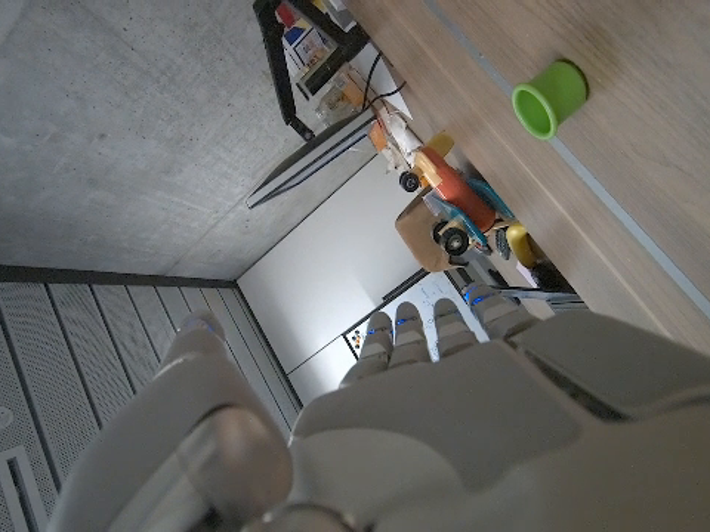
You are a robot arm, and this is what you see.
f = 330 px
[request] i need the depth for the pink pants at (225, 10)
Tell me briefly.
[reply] I'd need a view that shows the pink pants, and this one doesn't.
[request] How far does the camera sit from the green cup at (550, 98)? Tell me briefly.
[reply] Depth: 0.28 m.
